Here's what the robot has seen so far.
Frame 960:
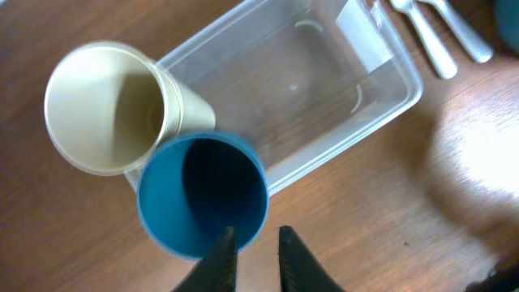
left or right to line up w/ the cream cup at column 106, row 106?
The cream cup at column 106, row 106? left.

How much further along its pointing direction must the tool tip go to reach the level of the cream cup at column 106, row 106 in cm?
About 14.3 cm along the axis.

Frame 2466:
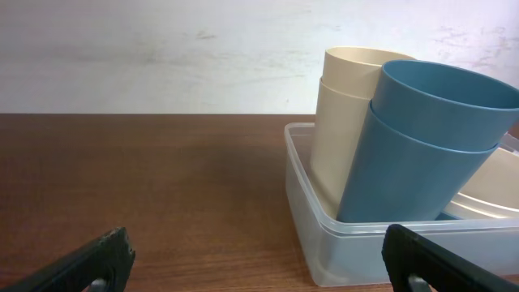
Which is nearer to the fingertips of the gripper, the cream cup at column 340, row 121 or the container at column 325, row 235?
Closest is the container.

